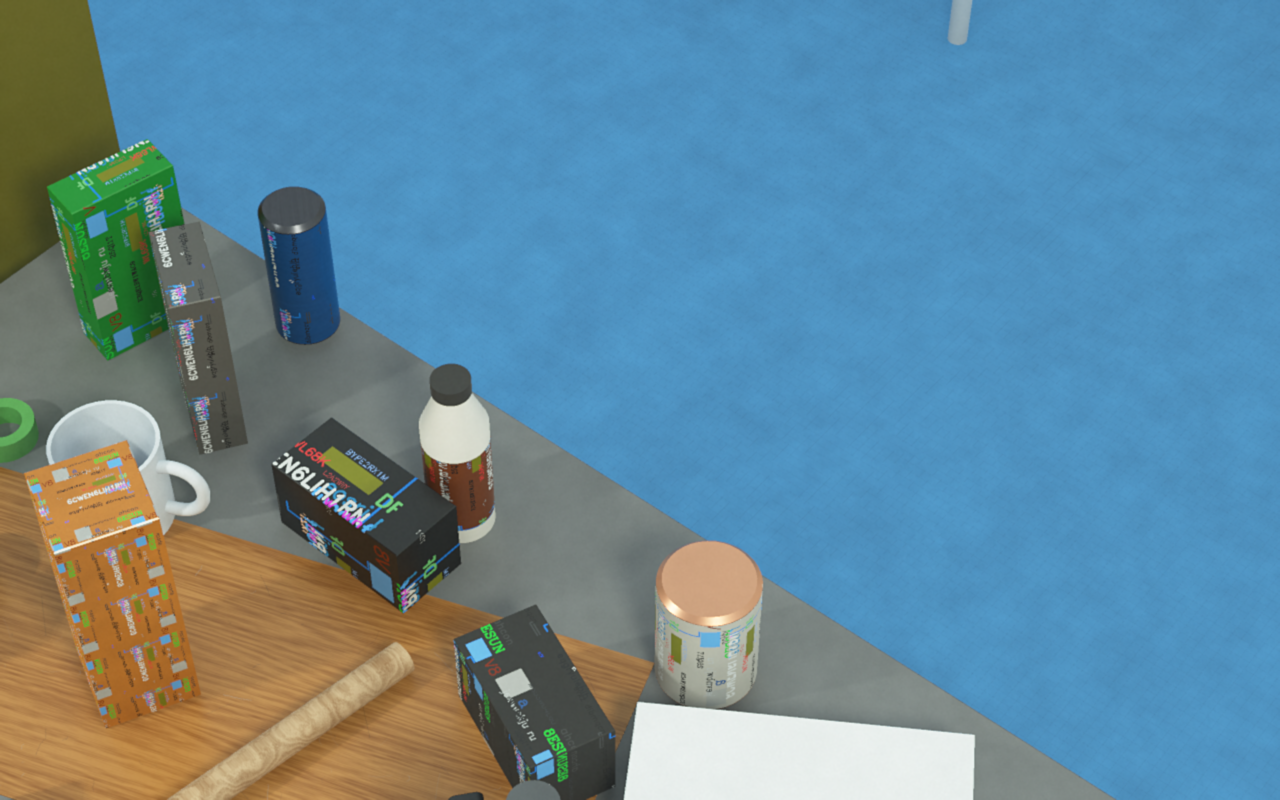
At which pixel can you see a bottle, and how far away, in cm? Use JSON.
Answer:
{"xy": [458, 450], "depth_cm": 171.1}

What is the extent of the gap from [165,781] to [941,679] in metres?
1.243

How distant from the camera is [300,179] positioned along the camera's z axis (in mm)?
3239

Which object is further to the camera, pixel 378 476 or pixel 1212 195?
pixel 1212 195

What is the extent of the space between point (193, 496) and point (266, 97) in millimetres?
1621

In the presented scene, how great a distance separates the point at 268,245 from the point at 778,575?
1.097m

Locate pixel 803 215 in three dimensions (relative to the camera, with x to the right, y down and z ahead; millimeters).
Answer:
(221, -249, 3195)

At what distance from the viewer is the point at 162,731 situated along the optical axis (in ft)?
5.502

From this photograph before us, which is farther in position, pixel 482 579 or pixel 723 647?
pixel 482 579

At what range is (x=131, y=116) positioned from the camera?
10.902ft

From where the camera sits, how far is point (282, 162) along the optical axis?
326.1 cm

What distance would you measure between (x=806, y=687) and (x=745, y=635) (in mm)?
95

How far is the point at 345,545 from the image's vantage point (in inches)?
68.68

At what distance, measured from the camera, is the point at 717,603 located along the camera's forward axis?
1618mm

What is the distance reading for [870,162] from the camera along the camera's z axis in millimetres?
3266

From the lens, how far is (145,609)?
5.263 feet

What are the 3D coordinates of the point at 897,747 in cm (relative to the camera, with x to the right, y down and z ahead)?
(17.4, 23.5, 159.6)
